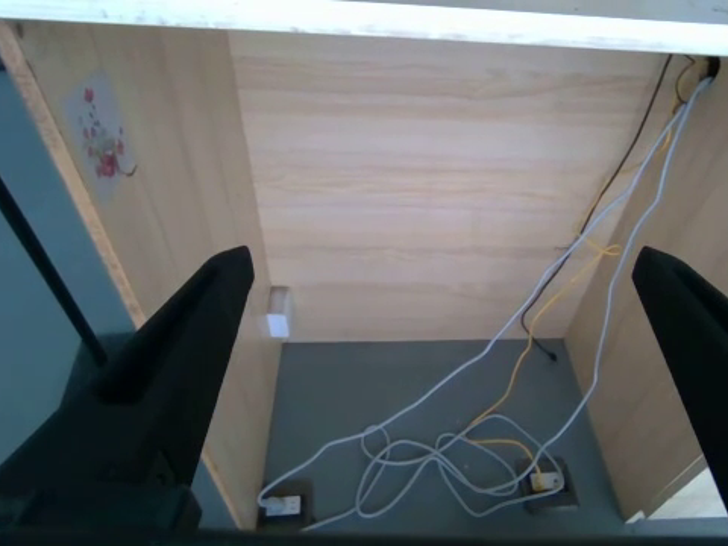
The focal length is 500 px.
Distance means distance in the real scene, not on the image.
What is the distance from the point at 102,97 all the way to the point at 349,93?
1.565ft

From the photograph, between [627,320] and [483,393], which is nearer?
[627,320]

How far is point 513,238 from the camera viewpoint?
3.354ft

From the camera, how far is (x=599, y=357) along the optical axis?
1070mm

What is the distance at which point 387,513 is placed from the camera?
997 mm

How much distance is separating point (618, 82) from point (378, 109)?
1.265 feet

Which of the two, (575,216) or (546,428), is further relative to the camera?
(546,428)

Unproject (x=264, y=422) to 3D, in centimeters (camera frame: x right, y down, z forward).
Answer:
(-19.2, 29.8, 103.6)

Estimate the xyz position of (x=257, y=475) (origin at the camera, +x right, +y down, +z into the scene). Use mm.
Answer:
(-195, 380, 976)

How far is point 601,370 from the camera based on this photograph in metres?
1.063

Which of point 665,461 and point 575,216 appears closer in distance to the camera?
point 665,461

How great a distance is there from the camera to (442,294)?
113.1 cm

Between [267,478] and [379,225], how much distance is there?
54.7cm

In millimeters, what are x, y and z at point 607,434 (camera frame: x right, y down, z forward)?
(518, 344, 1043)

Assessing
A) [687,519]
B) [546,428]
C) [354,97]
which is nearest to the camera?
[354,97]

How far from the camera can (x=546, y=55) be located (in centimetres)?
78.1

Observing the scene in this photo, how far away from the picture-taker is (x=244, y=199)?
84.3 centimetres

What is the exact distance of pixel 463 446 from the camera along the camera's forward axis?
3.520 ft

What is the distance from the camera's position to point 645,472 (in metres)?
0.918

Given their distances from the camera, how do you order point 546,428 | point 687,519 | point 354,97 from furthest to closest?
point 546,428, point 687,519, point 354,97

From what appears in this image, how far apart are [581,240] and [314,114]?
585 millimetres

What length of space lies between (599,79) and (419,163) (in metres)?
0.317

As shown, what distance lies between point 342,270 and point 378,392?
29.2 cm
